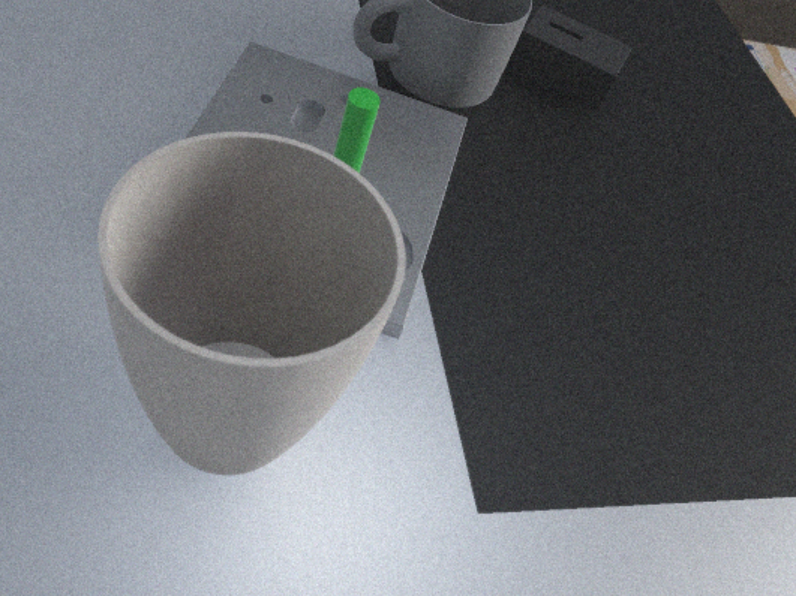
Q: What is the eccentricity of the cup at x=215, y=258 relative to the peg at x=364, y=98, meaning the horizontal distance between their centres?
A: roughly 5.5 inches
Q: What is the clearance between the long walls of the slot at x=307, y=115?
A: roughly 0.6 inches
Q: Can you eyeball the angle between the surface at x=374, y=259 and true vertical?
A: roughly 4 degrees
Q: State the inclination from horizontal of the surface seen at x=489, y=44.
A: roughly 89 degrees
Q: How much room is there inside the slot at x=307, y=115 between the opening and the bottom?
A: roughly 0.2 inches
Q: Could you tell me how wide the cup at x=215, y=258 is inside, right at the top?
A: roughly 3.3 inches
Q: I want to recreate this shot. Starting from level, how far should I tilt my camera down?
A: roughly 50 degrees
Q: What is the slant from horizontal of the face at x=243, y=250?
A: roughly 81 degrees
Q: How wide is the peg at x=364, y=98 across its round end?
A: roughly 0.6 inches
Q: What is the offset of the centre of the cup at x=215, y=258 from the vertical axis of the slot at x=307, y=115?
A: roughly 7.0 inches
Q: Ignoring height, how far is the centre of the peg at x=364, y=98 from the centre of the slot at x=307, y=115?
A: roughly 1.8 inches
